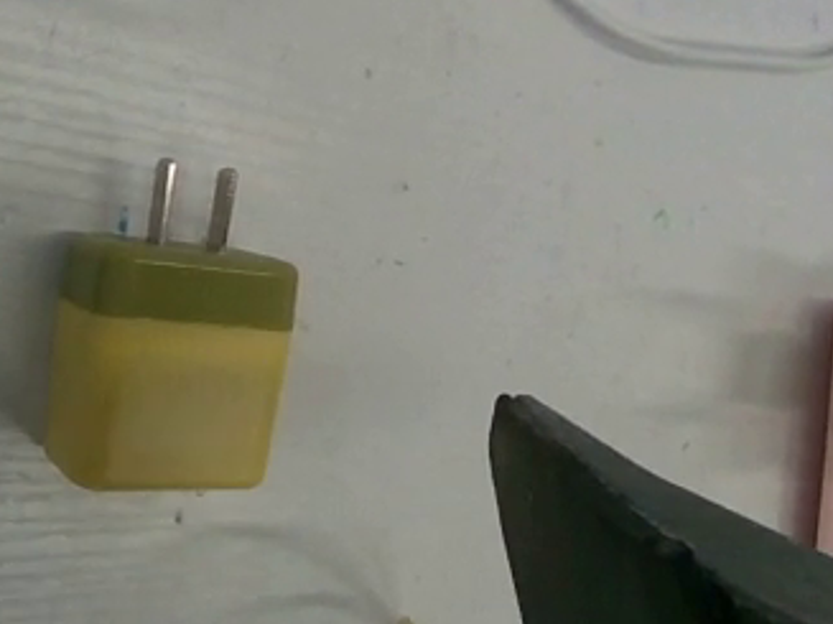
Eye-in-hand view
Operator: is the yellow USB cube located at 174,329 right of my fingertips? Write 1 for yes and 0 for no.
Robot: 0
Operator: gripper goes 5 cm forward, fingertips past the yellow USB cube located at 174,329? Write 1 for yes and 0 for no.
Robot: 1
